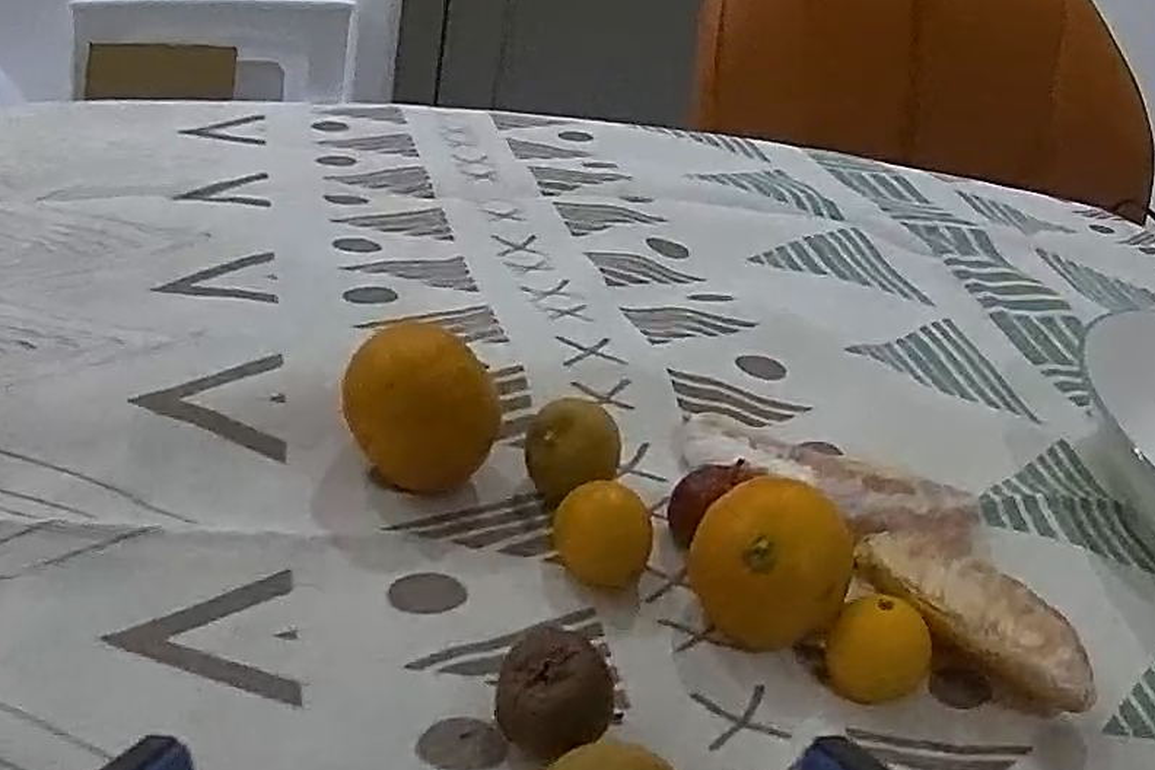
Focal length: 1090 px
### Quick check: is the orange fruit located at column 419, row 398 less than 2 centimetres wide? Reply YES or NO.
NO

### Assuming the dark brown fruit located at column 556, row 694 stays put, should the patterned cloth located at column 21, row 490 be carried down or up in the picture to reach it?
down

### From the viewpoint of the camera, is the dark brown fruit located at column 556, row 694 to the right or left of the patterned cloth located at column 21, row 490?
right

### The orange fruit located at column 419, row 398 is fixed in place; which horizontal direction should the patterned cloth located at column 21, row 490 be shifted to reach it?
right

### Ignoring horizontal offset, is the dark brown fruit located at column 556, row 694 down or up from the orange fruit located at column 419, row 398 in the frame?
down

